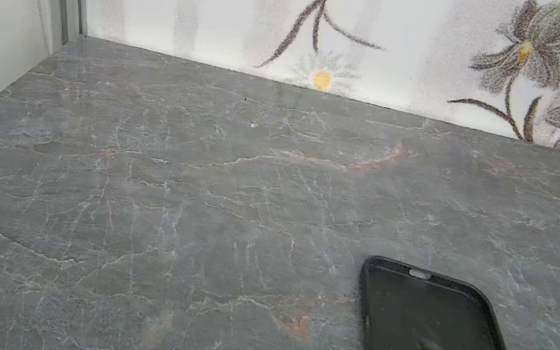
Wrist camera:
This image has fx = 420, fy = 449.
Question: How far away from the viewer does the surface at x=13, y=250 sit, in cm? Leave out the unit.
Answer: 23.1

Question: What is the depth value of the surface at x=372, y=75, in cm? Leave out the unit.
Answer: 49.7

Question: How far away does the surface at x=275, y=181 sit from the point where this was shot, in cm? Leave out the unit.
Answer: 33.7

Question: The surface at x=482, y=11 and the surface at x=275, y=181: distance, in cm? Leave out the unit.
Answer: 28.4

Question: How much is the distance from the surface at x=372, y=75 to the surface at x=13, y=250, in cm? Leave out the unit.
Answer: 40.1

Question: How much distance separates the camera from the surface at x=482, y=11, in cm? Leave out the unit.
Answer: 45.4

